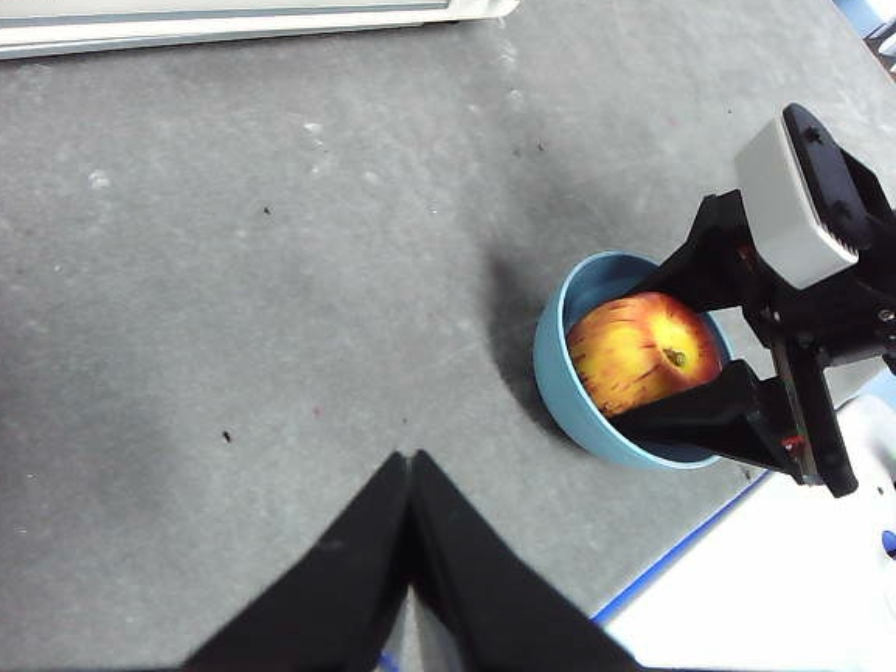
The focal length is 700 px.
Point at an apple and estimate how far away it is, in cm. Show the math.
Position in the image: (642, 349)
Edges: (625, 299), (660, 397)
Span in the image = sqrt((660 - 625)^2 + (397 - 299)^2) = 104 px
Real span ≈ 5.3 cm
Distance from the camera = focal length * real span / span in the image = 700 * 5.3 / 104 = 35.7 cm
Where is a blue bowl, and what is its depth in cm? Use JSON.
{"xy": [604, 277], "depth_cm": 39.8}
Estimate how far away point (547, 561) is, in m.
0.355
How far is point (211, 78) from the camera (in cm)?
39.5
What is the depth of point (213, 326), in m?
0.330
